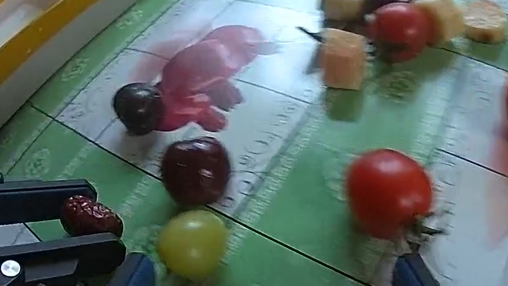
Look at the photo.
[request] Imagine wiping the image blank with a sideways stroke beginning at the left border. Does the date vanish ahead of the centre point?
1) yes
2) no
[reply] 1
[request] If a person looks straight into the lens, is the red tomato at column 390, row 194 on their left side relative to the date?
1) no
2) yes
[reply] 2
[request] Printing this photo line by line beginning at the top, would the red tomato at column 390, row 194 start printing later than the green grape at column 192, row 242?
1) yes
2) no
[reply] 2
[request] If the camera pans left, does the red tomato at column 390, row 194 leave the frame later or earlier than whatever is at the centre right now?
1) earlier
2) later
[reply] 1
